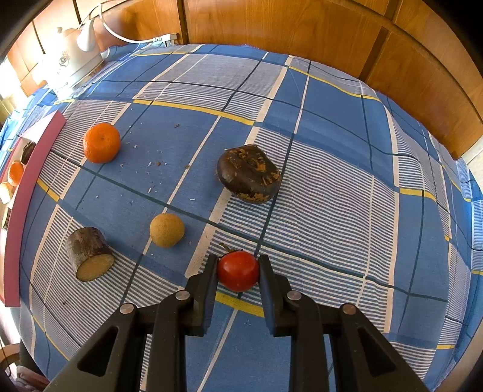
In reality, the small red tomato at pixel (238, 271) is 2.5 centimetres wide.
In camera coordinates, the dark fruit at pixel (249, 174) has a depth of 11.8 centimetres.
